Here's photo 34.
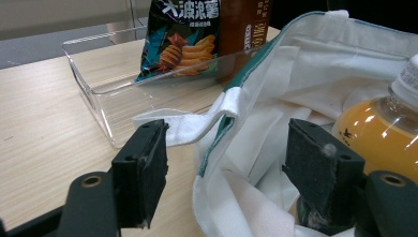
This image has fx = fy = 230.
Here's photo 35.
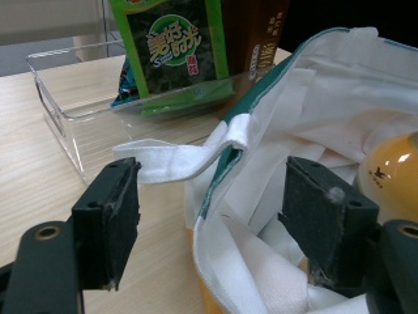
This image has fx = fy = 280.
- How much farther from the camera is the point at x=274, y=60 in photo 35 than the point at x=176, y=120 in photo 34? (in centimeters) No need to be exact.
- 43 cm
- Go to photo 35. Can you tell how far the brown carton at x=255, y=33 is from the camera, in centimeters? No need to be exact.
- Around 31 cm
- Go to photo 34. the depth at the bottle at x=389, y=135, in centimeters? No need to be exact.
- Around 12 cm
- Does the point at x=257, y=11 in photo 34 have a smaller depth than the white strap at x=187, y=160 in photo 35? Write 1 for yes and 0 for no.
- 0
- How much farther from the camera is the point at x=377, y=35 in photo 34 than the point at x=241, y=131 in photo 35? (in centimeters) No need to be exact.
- 11 cm
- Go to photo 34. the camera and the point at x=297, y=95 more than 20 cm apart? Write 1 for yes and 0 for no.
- 1
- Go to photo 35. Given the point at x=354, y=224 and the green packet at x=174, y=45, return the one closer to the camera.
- The point at x=354, y=224
